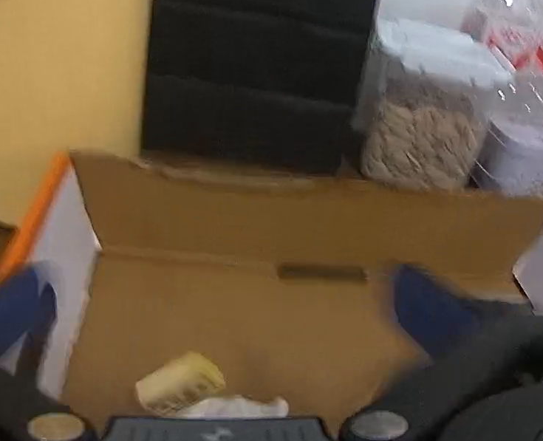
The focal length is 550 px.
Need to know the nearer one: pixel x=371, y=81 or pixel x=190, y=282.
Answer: pixel x=190, y=282
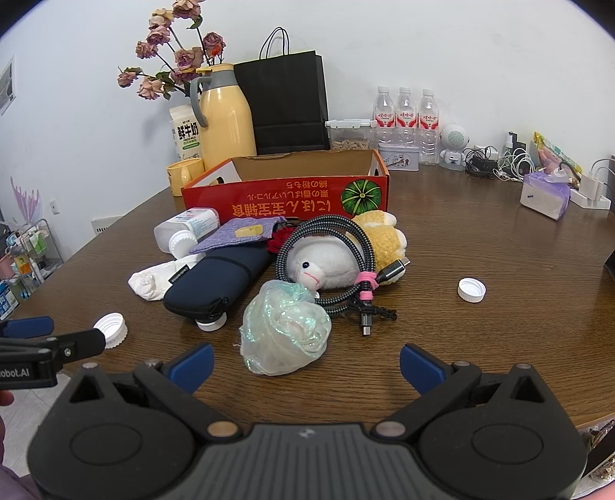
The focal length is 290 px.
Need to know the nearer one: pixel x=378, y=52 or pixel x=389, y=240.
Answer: pixel x=389, y=240
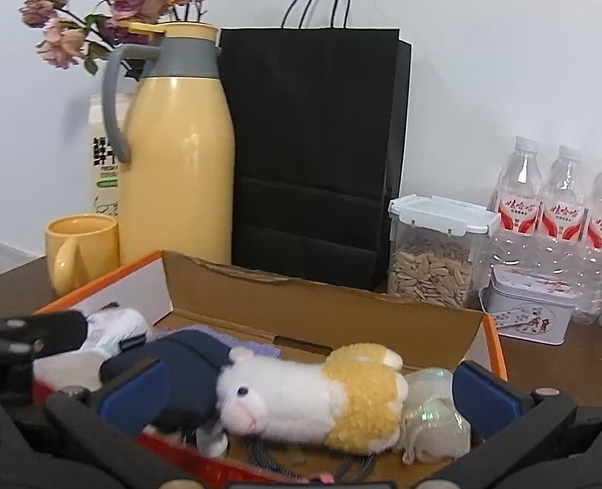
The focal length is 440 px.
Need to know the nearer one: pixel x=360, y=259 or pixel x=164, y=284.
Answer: pixel x=164, y=284
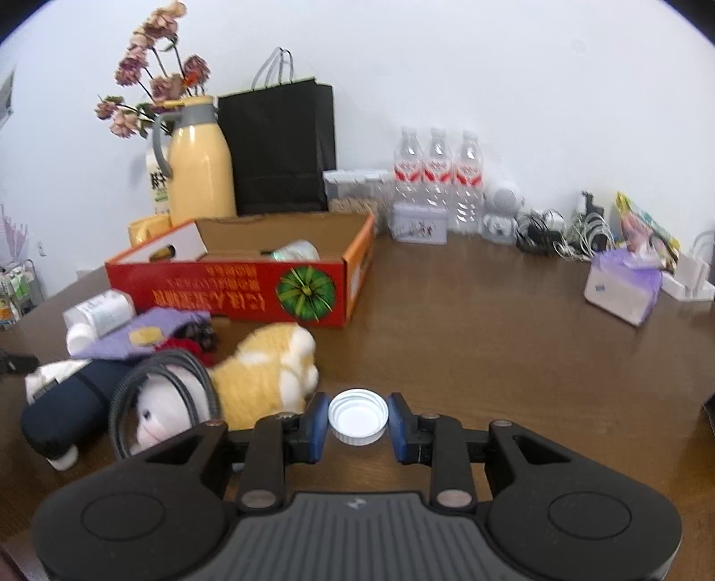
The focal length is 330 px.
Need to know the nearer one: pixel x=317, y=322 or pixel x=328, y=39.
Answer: pixel x=317, y=322
